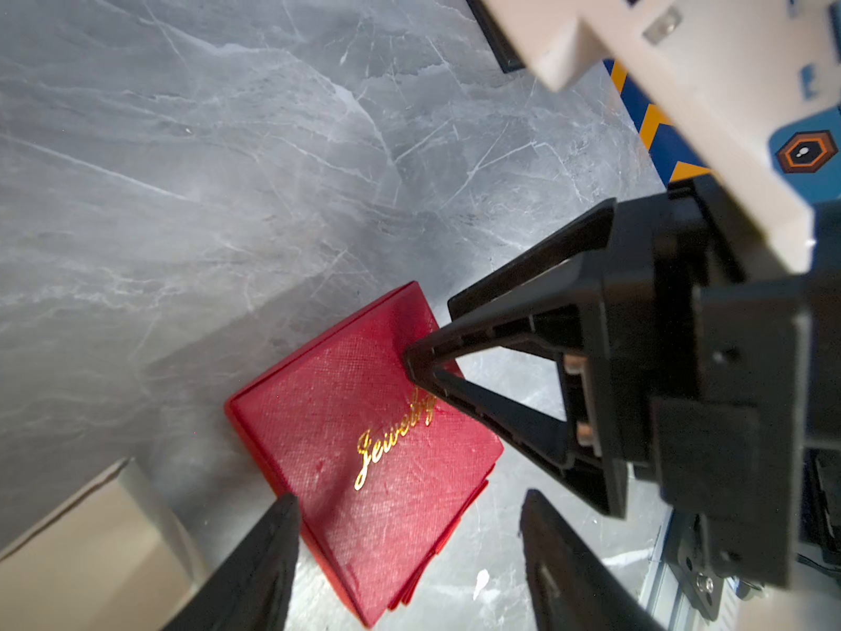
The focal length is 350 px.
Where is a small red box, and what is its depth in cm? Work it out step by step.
Location: (383, 461)
Opposite edges: (316, 339), (442, 544)
Span in pixels = √((442 − 316)² + (544 − 339)²) = 241 px
Physical span ≈ 8.9 cm
Depth = focal length × physical span / span in pixels = 350 × 8.9 / 241 = 12.9 cm
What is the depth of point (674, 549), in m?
0.279
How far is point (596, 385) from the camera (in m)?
0.084
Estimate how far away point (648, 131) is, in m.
0.486
